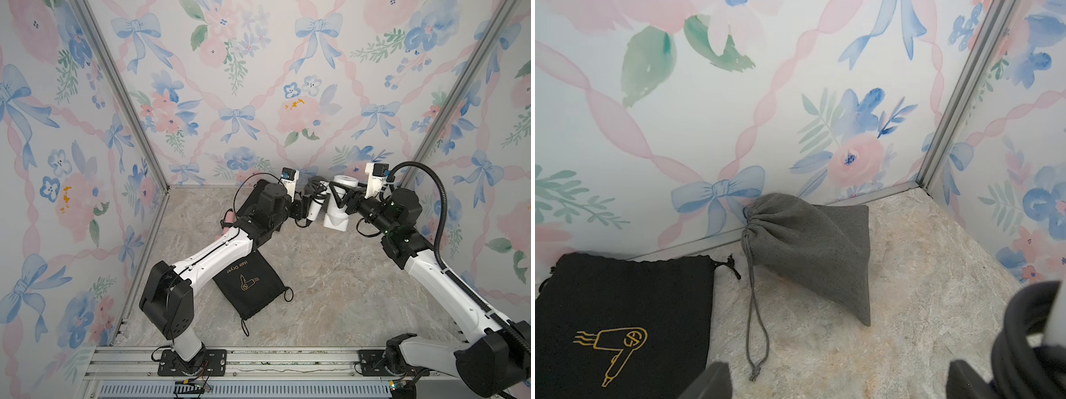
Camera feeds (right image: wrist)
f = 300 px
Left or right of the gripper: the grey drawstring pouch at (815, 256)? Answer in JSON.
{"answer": "left"}
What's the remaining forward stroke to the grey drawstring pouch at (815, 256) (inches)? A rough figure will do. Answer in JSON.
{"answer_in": 11}
